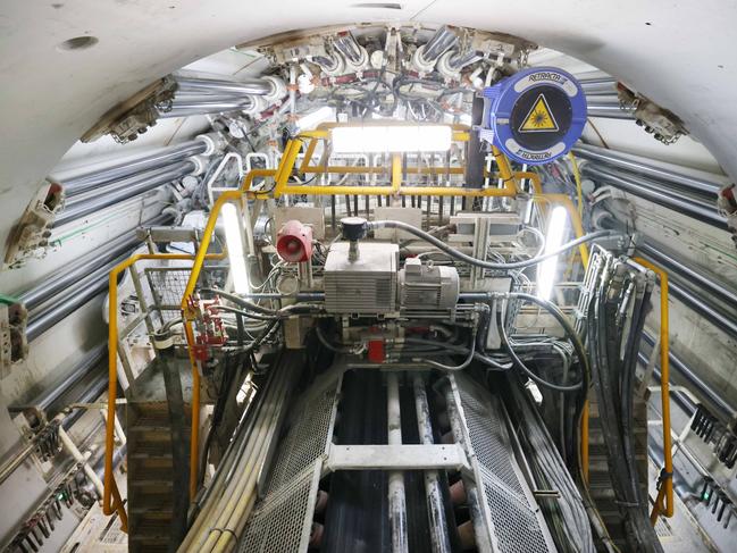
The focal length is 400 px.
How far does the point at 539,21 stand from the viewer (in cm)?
268

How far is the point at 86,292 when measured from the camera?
505cm

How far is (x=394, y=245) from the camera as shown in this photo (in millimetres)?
3271

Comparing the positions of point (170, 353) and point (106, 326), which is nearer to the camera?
point (170, 353)

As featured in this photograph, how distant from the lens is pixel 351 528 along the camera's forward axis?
225cm

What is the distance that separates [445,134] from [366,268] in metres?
1.38

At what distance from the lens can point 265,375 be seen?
402 cm

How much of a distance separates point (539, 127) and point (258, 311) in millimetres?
2569

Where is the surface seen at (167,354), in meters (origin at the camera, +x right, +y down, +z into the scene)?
(-1.97, 0.77, 3.92)

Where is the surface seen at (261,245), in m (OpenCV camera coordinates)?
(-1.04, -0.30, 3.91)

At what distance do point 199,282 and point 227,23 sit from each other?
2401mm

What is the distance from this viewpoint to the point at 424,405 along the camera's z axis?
125 inches

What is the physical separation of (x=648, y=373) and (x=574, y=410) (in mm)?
665

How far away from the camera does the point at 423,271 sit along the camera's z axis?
3.03 m

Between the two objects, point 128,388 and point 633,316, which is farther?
point 128,388

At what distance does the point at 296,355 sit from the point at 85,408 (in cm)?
271

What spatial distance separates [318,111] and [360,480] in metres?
8.42

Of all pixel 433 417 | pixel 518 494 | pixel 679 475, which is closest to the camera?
pixel 518 494

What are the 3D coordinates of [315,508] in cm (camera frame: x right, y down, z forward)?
(-31, 134, 232)

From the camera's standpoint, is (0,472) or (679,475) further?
(679,475)

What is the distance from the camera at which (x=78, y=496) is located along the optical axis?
4676 mm

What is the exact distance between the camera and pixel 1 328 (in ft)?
10.2

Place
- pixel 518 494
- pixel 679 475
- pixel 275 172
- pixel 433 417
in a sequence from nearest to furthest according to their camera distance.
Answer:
pixel 518 494, pixel 433 417, pixel 275 172, pixel 679 475
